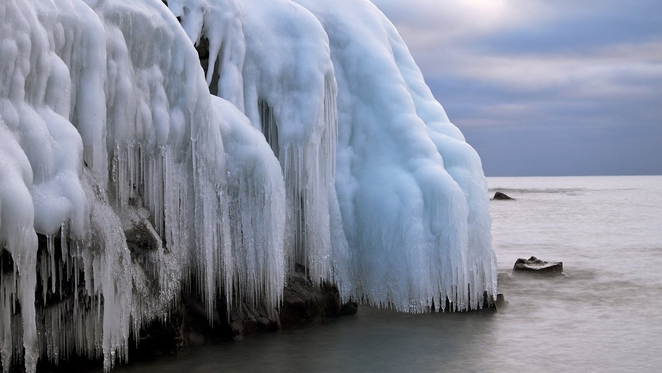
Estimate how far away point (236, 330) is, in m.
7.031
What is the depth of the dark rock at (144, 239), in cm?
555.9
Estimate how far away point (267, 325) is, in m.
7.320
